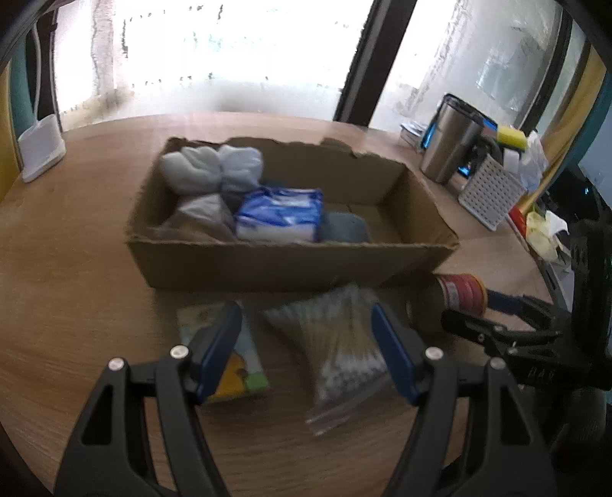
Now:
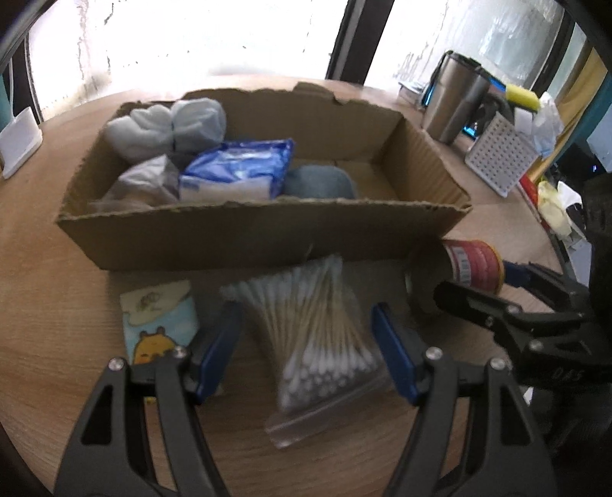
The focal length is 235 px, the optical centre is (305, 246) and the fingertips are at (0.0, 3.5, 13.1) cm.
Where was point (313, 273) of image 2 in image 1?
[337, 298]
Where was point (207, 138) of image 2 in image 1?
[251, 183]
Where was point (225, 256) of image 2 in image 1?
[271, 282]
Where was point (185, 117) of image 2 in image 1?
[233, 162]
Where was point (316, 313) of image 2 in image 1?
[341, 328]
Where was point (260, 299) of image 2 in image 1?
[299, 318]
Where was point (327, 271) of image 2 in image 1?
[348, 296]
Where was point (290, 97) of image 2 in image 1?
[317, 150]
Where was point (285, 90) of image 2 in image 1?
[313, 144]
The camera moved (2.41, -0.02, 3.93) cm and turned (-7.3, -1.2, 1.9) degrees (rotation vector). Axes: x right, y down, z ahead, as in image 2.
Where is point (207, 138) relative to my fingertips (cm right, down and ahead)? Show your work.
In image 1: (251, 183)
Lens distortion: too large to triangulate
Depth by eye ≈ 13.5 cm
Right of the camera ≈ -6.5 cm
Down from the camera ≈ -7.2 cm
From the fingertips = (right, down, depth) - fingertips = (-6.5, -7.2, 13.5) - (0.0, 3.5, 13.1) = (-6.5, -10.7, 0.4) cm
Between the fingers? no
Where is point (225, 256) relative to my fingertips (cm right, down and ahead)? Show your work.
In image 1: (271, 282)
Lens distortion: small
Corrected for the turn = (271, 282) rotated by (7.3, 1.2, -1.9) degrees = (277, 253)
Shift in x = 277 - 225 = 52 px
Pixels from centre = 277 - 305 = -28 px
Depth = (focal length · move right - pixels from centre · move ahead) / shift = (235 · 2.41 - (-28) · 3.93) / 52 = (566.35 - (-110.04)) / 52 = 676.39 / 52 = 13.0 cm
Right of the camera ≈ -4.6 cm
Down from the camera ≈ 0.6 cm
From the fingertips = (right, down, depth) - fingertips = (-4.6, 0.6, 13.0) - (0.0, 3.5, 13.1) = (-4.6, -2.9, -0.1) cm
Between the fingers? no
